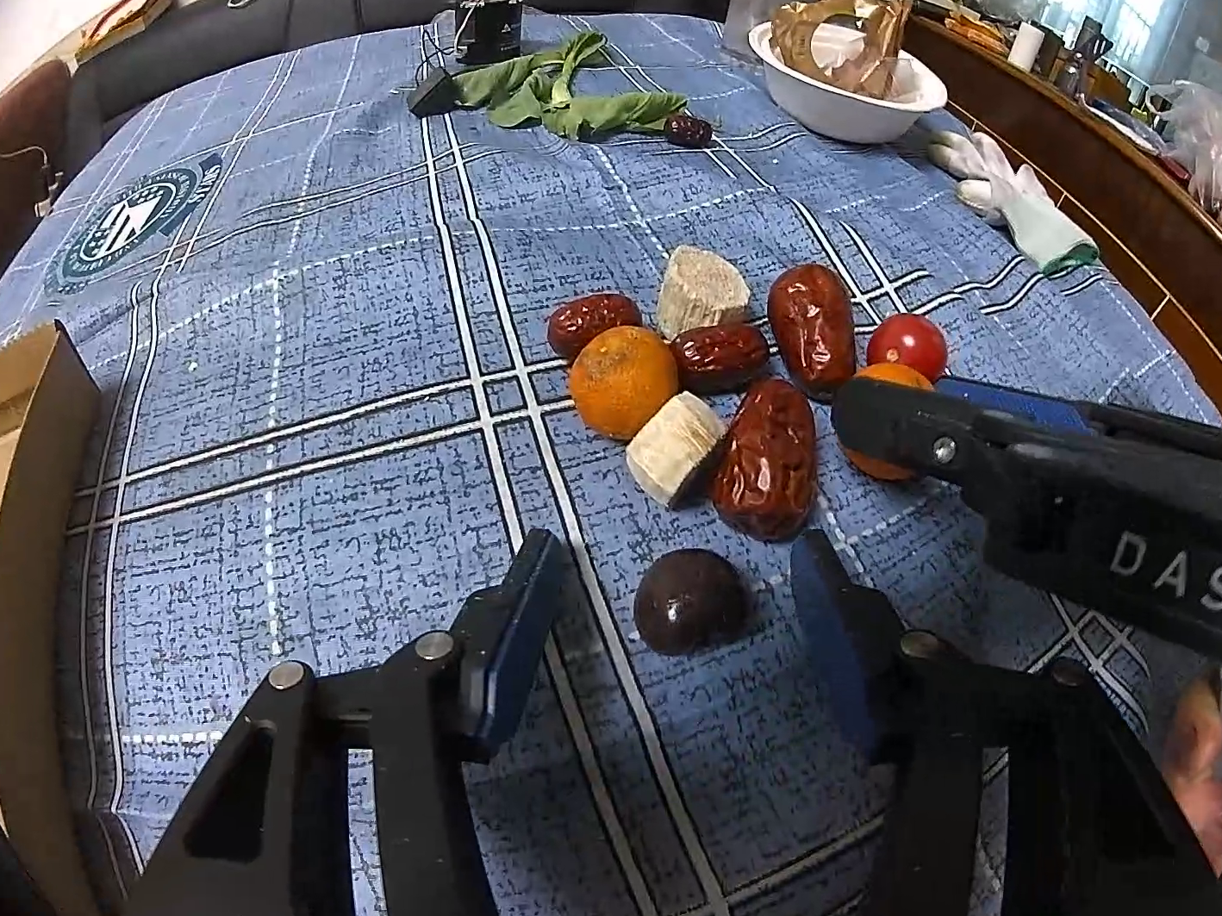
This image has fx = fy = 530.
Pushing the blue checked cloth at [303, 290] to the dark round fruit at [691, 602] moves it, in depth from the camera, closer
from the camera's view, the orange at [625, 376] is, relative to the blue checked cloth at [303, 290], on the right.
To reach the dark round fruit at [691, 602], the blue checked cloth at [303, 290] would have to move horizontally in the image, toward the right.
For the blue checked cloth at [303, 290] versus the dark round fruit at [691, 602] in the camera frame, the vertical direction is up.
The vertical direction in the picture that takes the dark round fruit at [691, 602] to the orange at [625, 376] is up.
